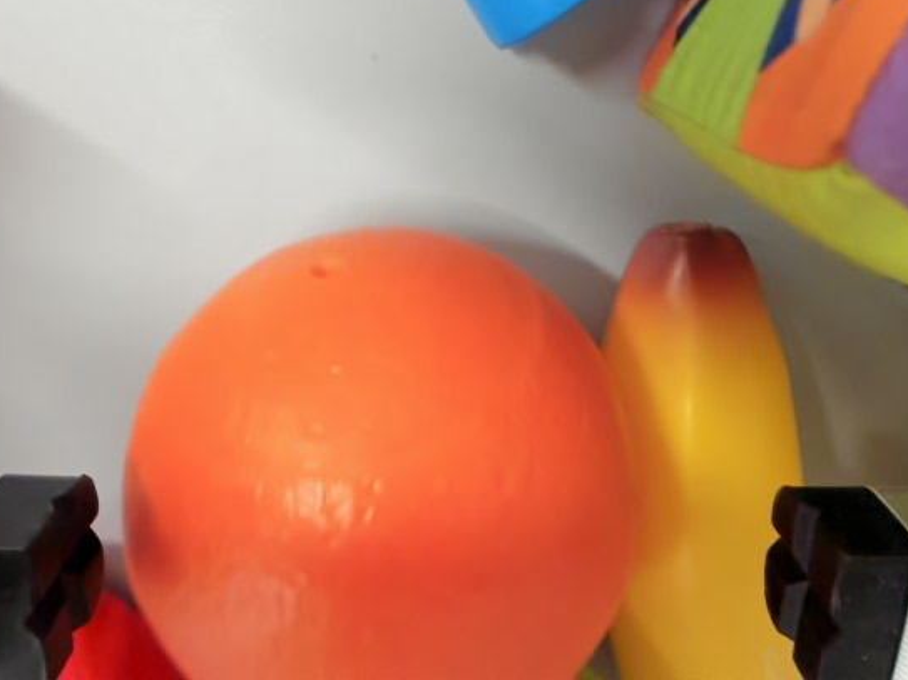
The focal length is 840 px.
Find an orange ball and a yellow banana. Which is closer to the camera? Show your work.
Orange ball: at (378, 487), depth ≈ 9.2 cm
Yellow banana: at (694, 358), depth ≈ 12.9 cm
Compare the depths: 9.2 < 12.9
Answer: orange ball
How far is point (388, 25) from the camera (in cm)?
14.1
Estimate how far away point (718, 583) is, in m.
0.131
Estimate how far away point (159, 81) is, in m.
0.144
